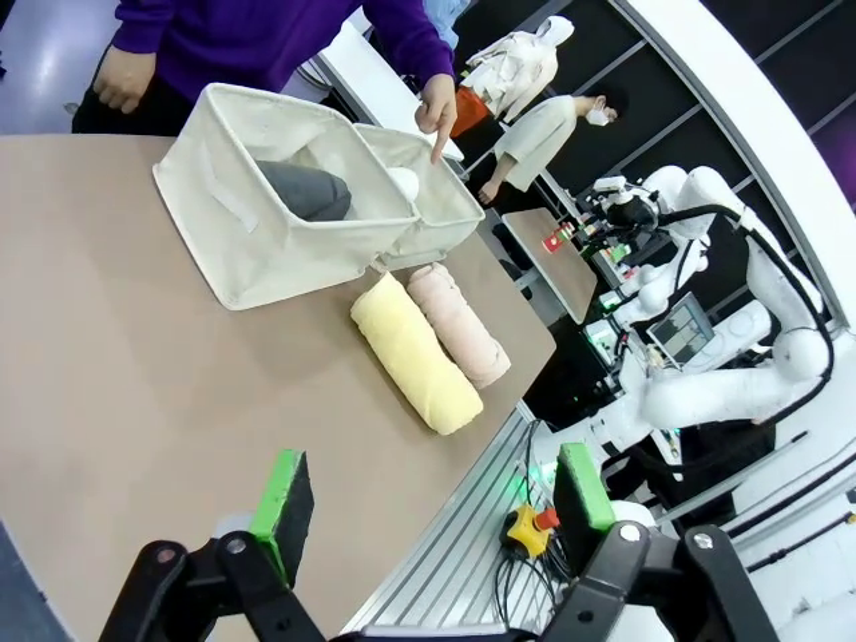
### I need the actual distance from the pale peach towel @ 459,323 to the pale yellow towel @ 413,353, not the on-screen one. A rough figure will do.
17 cm.

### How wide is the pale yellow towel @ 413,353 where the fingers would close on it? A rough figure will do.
8 cm.

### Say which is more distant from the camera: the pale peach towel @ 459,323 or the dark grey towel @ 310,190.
The pale peach towel.

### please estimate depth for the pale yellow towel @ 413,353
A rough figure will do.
60 cm.

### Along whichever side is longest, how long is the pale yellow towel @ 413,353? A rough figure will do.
21 cm.

